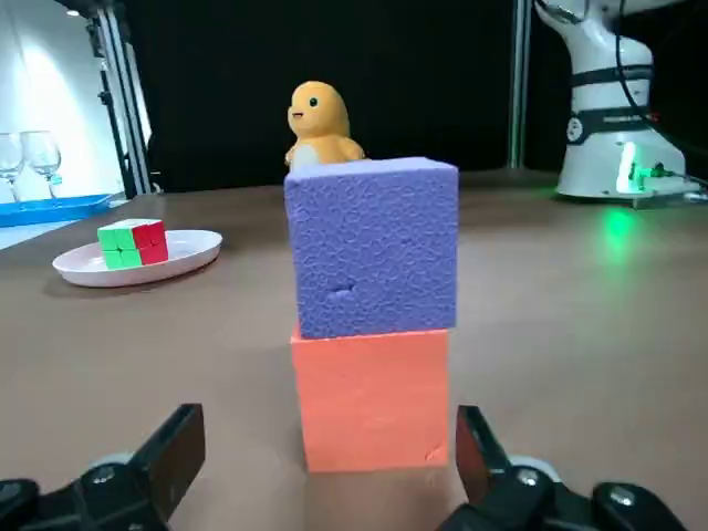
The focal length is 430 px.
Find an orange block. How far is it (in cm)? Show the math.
Position in the image: (371, 398)
Edges: (300, 399), (447, 399)
Size in pixels = 447 - 300 = 147 px
Real size ~ 5.9 cm
Distance from the camera = focal length * real size / size in pixels = 430 * 5.9 / 147 = 17.3 cm
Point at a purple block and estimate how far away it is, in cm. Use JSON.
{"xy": [372, 246], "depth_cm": 15.2}
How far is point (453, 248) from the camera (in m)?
0.154
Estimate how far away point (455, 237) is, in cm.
15.3
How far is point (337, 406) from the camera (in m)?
0.171
